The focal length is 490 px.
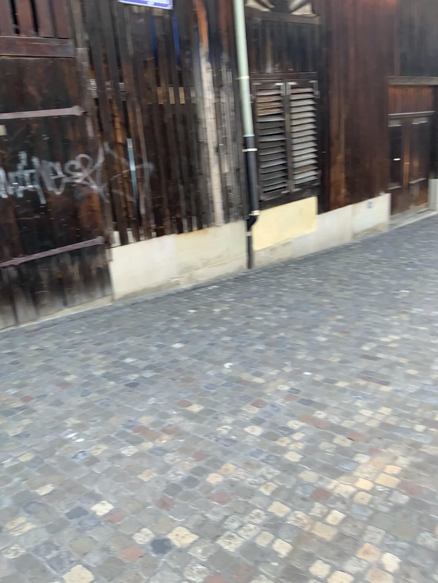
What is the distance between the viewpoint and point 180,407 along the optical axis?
129 inches

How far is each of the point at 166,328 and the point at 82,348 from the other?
89 cm

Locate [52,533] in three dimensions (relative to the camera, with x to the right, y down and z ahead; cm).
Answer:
(-74, 107, 213)

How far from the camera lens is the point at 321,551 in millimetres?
2010

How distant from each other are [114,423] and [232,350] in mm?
1488

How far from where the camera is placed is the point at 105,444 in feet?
9.36

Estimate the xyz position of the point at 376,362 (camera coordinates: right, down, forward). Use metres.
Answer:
(1.28, 0.59, 3.98)

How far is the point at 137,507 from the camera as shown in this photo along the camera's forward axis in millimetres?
2291

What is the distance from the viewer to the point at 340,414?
314 cm

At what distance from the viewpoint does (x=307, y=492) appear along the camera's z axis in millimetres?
2383

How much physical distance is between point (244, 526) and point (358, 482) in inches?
25.9

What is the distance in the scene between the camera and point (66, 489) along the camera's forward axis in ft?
7.99

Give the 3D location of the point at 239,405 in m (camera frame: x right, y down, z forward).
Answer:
(0.13, 0.79, 3.30)

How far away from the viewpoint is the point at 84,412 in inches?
128

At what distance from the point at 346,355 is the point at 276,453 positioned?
167 cm

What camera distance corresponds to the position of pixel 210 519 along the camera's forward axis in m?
2.20

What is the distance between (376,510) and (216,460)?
86 cm
